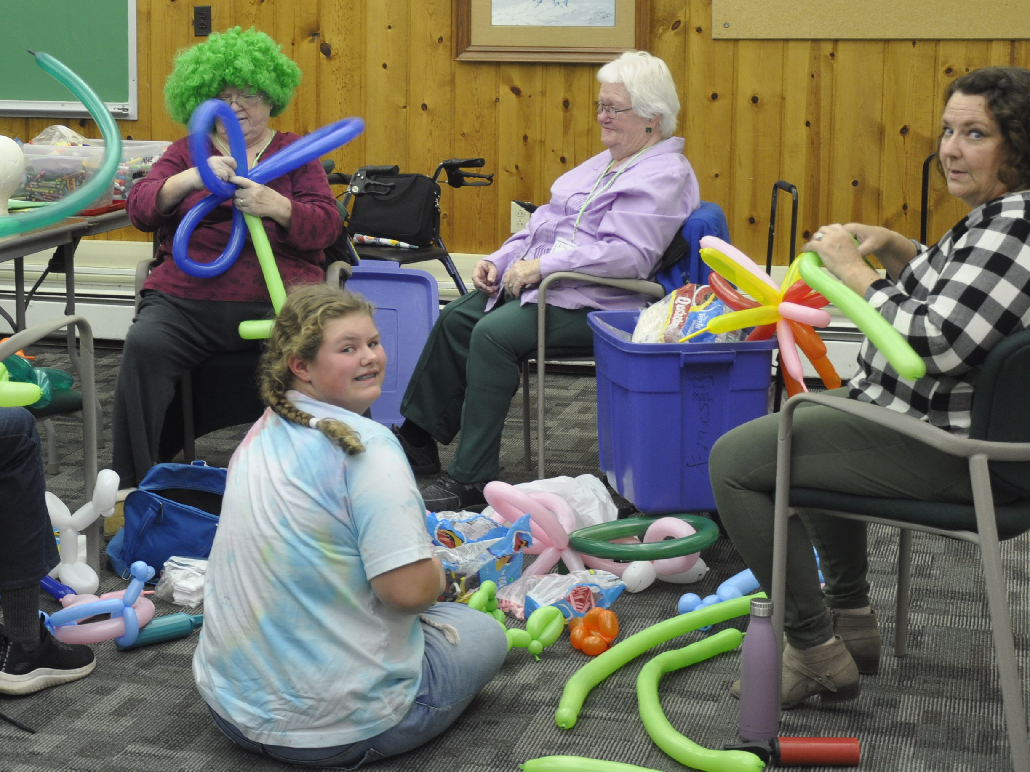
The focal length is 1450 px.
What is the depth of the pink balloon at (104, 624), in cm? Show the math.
Edge pixels: (52, 630), (148, 623)
Actual size ≈ 18.5 cm
Size in pixels = √((148 − 52)² + (630 − 623)²) = 96 px
Depth = focal length × actual size / size in pixels = 1450 × 18.5 / 96 = 279.4 cm
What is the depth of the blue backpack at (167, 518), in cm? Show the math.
Edge pixels: (108, 546), (211, 546)
Actual size ≈ 22.9 cm
Size in pixels = 211 − 108 = 103 px
Depth = focal length × actual size / size in pixels = 1450 × 22.9 / 103 = 322.4 cm
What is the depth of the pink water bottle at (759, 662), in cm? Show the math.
Edge pixels: (762, 597), (759, 742)
Actual size ≈ 23.5 cm
Size in pixels = √((762 − 759)² + (742 − 597)²) = 145 px
Depth = focal length × actual size / size in pixels = 1450 × 23.5 / 145 = 235.0 cm
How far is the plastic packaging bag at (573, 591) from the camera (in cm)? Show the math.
Edge pixels: (524, 602), (624, 589)
Actual size ≈ 21.0 cm
Size in pixels = √((624 − 524)² + (602 − 589)²) = 101 px
Depth = focal length × actual size / size in pixels = 1450 × 21.0 / 101 = 301.5 cm
